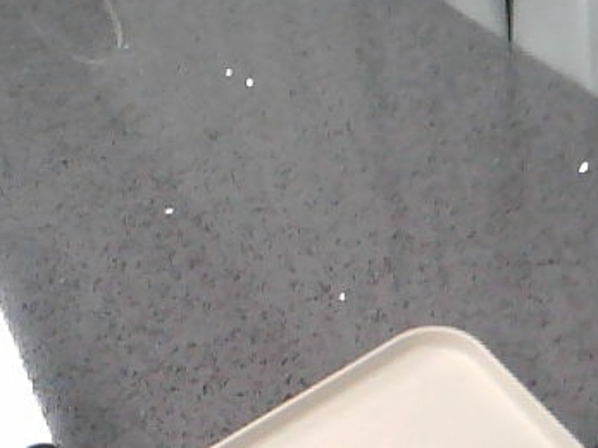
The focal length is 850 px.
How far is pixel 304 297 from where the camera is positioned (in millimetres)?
529

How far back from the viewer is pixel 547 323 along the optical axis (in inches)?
18.73

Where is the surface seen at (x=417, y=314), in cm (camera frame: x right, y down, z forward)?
(7.1, 5.4, 50.0)

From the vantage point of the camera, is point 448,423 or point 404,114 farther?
point 404,114

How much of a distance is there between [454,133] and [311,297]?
17.2cm

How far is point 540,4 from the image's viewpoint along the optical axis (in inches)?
24.91

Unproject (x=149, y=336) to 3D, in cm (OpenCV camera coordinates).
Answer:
(-9.4, 7.1, 53.2)

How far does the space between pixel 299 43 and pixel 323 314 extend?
30.0 centimetres

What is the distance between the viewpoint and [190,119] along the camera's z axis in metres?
0.686

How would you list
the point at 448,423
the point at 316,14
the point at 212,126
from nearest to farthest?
the point at 448,423 < the point at 212,126 < the point at 316,14

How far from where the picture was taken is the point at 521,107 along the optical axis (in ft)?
2.015

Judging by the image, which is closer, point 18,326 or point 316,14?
point 18,326

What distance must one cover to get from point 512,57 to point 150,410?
382 millimetres

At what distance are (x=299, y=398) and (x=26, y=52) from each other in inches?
20.14

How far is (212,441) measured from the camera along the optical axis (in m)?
0.466

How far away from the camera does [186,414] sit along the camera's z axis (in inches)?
19.04

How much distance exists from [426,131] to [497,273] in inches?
5.77

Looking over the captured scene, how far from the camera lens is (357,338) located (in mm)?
497

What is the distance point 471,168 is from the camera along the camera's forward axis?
0.581m

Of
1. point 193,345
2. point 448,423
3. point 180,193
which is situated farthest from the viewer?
point 180,193

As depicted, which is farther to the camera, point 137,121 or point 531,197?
point 137,121

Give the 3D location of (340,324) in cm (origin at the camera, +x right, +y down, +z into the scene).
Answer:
(2.5, 6.1, 50.7)

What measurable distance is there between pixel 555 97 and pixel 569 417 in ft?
0.882
